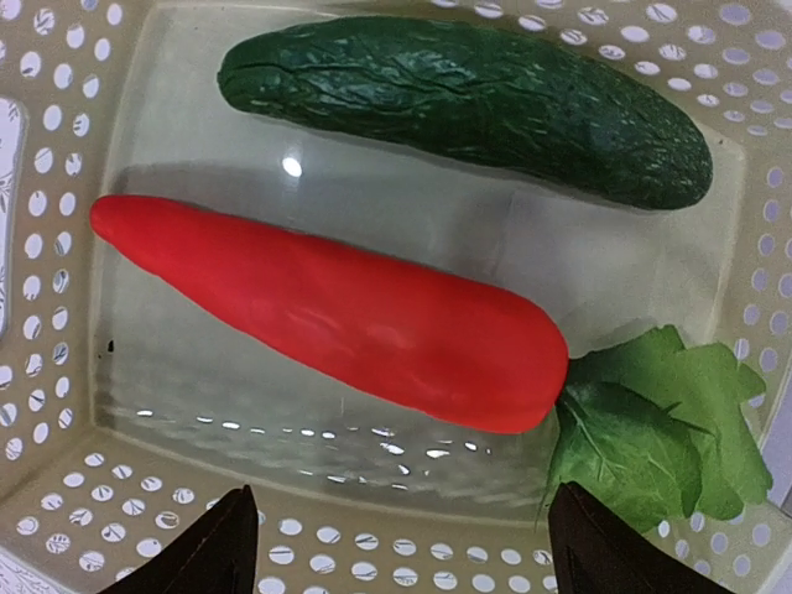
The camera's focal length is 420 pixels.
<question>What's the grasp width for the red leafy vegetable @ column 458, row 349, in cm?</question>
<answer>3.6cm</answer>
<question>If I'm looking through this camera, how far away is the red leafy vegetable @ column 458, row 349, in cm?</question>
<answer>11.1cm</answer>
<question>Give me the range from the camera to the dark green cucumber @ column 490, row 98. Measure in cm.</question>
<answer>10.5cm</answer>
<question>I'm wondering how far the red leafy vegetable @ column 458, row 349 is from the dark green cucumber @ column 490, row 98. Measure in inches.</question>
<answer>2.7in</answer>
